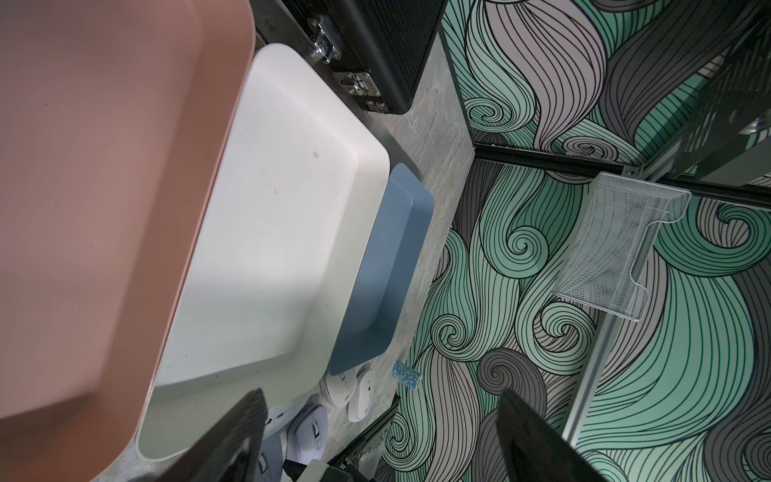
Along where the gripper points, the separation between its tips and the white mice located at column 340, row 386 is 214 millimeters.
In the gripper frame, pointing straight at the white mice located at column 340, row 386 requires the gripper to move down.
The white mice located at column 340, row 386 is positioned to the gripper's left.
